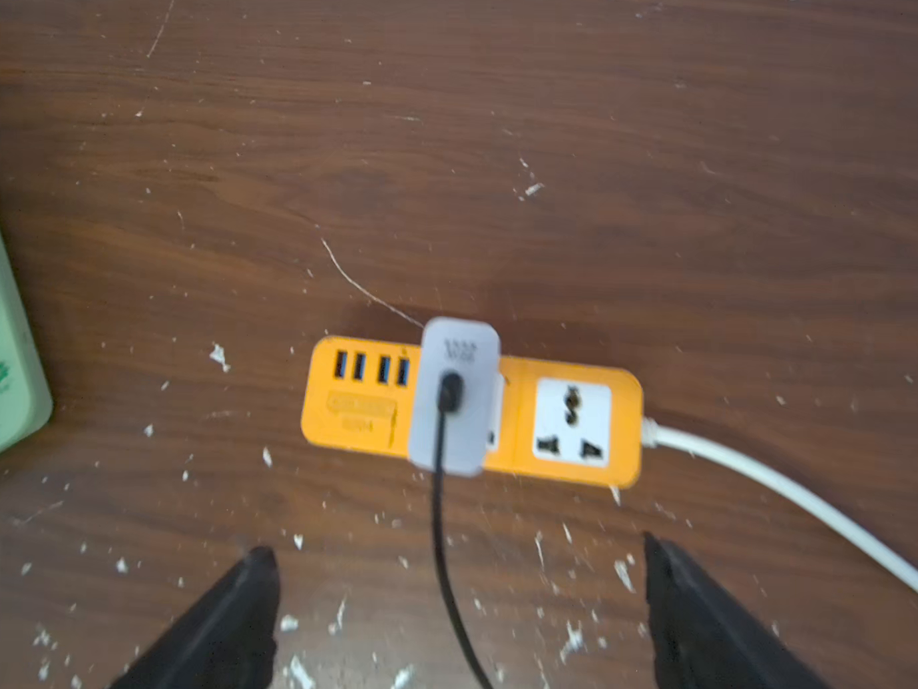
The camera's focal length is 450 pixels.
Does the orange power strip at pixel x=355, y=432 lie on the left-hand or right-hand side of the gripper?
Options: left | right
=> left
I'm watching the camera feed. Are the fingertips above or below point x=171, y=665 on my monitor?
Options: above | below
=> above
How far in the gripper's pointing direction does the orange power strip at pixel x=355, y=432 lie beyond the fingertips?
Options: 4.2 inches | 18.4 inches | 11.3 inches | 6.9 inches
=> 4.2 inches
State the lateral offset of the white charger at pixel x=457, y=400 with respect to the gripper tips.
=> Left 0.1 inches
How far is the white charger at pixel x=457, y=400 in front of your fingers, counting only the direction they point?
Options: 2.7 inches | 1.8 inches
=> 2.7 inches
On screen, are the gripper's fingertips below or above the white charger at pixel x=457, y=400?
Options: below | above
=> below
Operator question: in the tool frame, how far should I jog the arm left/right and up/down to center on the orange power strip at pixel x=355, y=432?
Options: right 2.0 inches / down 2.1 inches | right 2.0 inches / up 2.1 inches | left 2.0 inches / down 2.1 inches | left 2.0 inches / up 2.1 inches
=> left 2.0 inches / down 2.1 inches
